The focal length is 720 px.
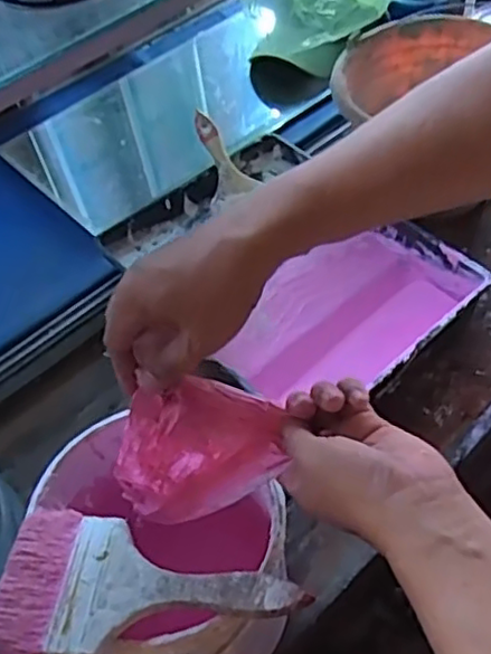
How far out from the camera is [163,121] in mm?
1457

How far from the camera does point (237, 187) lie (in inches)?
34.17

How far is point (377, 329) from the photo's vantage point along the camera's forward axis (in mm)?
819

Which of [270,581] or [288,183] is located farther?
[270,581]

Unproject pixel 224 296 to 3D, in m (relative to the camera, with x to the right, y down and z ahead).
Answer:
(-0.012, -0.017, 0.412)

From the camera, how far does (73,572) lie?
0.470 m

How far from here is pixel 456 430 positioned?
73.8 cm

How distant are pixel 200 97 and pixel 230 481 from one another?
1.057 m

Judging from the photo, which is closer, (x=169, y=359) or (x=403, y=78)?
(x=169, y=359)

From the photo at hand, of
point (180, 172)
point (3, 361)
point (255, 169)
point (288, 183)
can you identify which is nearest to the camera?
point (288, 183)

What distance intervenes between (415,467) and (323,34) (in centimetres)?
56.6

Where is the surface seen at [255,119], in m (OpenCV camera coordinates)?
(0.020, -0.401, 1.406)

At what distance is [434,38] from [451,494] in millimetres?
728

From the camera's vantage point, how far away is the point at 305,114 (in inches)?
40.03

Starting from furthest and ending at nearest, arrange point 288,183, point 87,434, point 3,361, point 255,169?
point 255,169
point 3,361
point 87,434
point 288,183

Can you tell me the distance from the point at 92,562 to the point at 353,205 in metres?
0.286

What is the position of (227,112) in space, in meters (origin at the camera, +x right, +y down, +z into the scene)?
(-0.033, -0.409, 1.394)

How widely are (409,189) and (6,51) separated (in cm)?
44.1

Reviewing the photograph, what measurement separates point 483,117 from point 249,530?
46.8 centimetres

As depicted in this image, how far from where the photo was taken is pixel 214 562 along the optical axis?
69.1 centimetres

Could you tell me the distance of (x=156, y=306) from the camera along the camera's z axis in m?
0.418

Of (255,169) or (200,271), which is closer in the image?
(200,271)

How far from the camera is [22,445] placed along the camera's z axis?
0.777m
